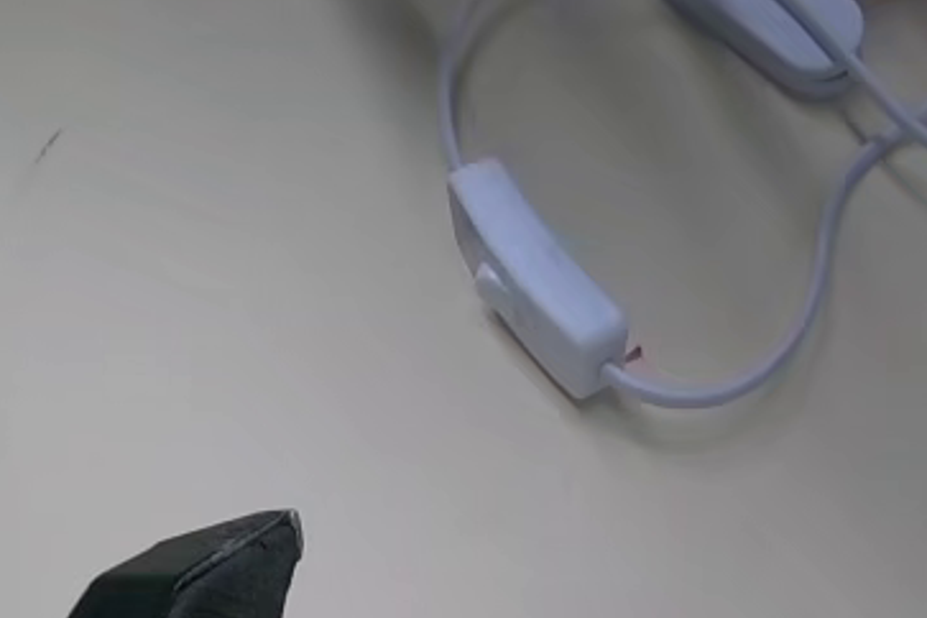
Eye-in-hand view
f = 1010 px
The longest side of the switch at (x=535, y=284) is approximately 6 centimeters.
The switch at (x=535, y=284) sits 22 centimeters from the camera.
